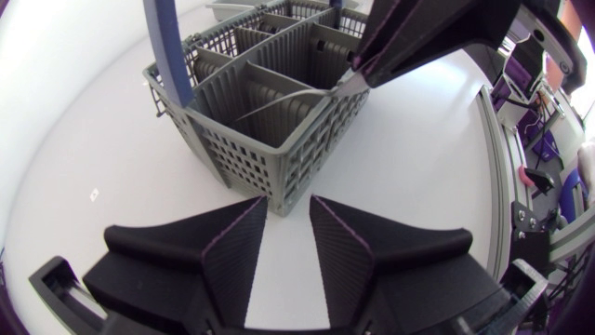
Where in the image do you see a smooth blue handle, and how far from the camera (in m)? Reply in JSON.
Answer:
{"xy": [173, 51], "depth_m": 0.084}

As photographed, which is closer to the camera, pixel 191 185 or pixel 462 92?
pixel 191 185

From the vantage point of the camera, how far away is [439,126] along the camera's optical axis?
0.261 meters

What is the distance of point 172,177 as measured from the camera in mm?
217

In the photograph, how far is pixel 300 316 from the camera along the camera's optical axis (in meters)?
0.142

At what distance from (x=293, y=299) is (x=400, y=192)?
0.510 ft

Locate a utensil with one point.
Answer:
(304,93)

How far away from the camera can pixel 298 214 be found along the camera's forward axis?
0.646 ft

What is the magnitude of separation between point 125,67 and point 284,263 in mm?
542

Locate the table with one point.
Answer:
[84,158]

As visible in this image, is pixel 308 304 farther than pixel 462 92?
No

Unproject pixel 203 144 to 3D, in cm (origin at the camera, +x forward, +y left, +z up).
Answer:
(14.3, 6.1, 0.5)

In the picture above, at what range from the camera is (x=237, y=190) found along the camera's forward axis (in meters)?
0.205

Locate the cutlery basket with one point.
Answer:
(279, 130)

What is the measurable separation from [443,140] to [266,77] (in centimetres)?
26.3

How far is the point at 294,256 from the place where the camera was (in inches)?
6.84

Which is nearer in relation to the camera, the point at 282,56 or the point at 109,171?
the point at 282,56

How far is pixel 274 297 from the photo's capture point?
152 millimetres

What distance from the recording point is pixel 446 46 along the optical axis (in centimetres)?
6.2

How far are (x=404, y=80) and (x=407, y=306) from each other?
379 mm

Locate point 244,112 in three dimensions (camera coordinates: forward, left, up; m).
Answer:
(0.181, 0.039, 0.035)
